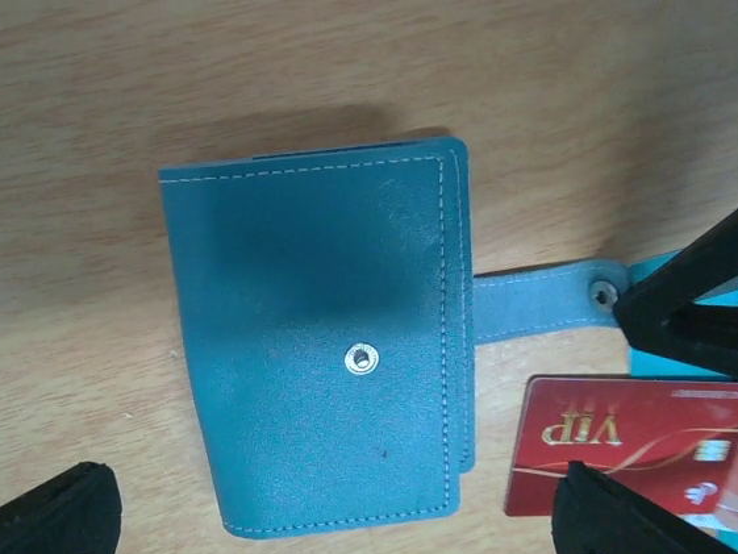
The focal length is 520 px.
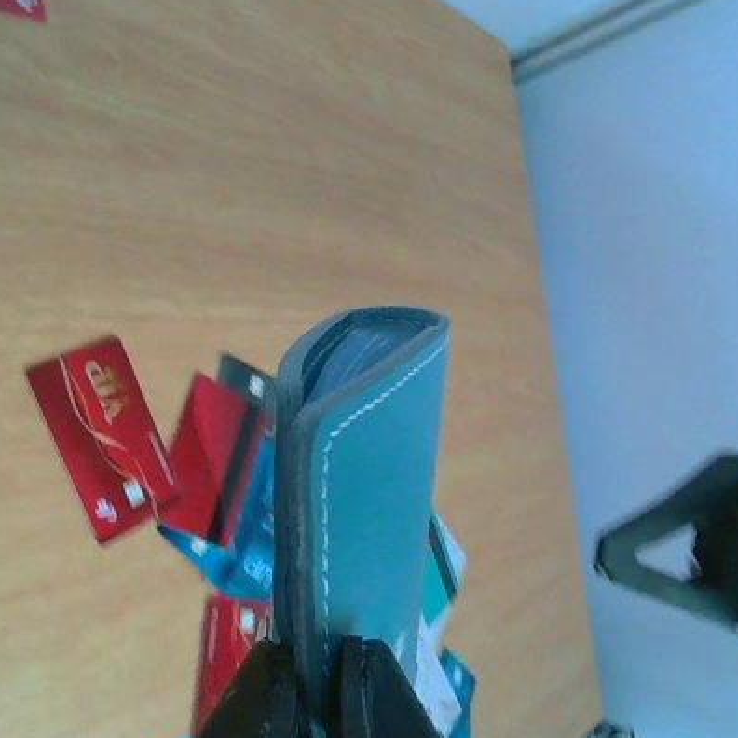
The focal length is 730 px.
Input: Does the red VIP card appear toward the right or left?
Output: Left.
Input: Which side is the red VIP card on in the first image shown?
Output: Right.
